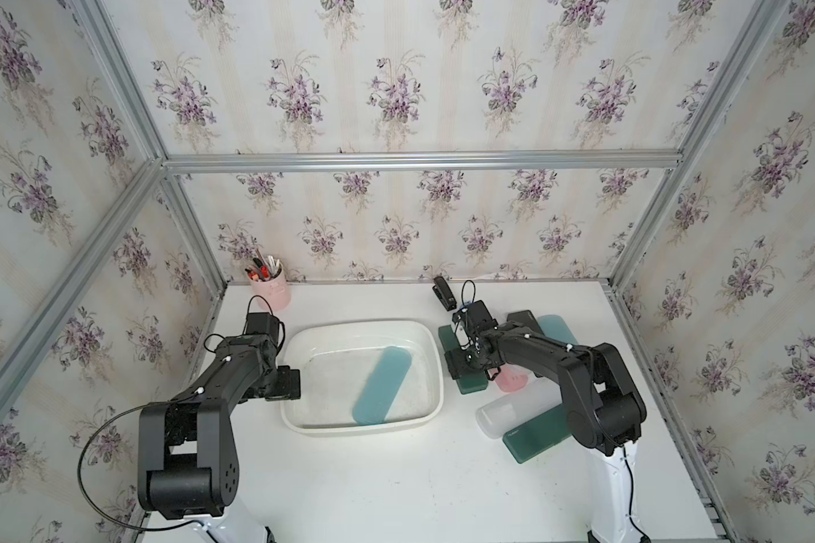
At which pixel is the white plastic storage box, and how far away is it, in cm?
(336, 358), 106.0 cm
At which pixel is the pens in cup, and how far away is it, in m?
(259, 272), 1.080 m
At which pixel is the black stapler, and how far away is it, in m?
(443, 292), 1.163 m
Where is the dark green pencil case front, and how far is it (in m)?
(526, 441), 0.909 m
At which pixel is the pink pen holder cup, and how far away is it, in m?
(276, 290), 1.099 m
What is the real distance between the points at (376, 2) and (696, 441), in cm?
114.2
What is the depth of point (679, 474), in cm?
89.5
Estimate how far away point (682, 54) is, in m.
0.825
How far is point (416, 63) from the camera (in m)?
0.843
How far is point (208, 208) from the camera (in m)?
1.066
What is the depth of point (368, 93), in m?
0.880
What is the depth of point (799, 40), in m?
0.718
